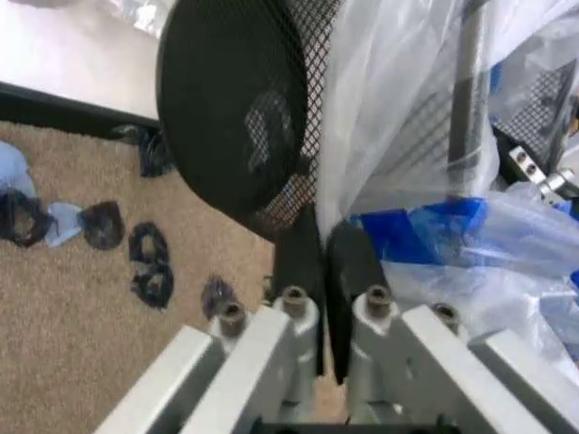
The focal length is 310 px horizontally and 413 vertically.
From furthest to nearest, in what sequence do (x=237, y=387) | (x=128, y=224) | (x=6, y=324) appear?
(x=128, y=224)
(x=6, y=324)
(x=237, y=387)

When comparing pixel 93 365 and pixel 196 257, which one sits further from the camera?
pixel 196 257

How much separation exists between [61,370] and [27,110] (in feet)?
0.850

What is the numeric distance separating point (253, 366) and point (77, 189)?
481 millimetres

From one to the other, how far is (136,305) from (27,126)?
23.7 centimetres

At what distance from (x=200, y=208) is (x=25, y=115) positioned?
0.258m

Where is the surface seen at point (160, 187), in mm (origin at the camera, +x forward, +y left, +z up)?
(523, 218, 38)

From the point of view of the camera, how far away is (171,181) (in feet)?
1.760

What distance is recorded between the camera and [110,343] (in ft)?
1.349

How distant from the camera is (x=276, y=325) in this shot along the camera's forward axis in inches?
3.09

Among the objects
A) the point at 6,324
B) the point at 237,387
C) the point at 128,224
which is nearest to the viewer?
the point at 237,387

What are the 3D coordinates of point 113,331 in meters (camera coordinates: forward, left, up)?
(0.418, 0.240, -0.117)

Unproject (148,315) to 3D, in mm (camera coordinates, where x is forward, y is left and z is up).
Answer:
(450, 207, -109)

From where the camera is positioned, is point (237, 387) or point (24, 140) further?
point (24, 140)

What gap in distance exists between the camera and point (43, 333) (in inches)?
14.67

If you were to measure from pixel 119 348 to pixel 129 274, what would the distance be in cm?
7.9

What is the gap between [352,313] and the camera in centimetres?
9.2

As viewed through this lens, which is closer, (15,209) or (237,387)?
(237,387)

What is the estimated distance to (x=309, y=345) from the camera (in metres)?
0.088

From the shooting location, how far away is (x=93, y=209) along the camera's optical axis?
44.6 centimetres

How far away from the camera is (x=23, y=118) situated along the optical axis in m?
0.416

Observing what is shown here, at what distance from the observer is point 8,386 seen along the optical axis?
13.46 inches
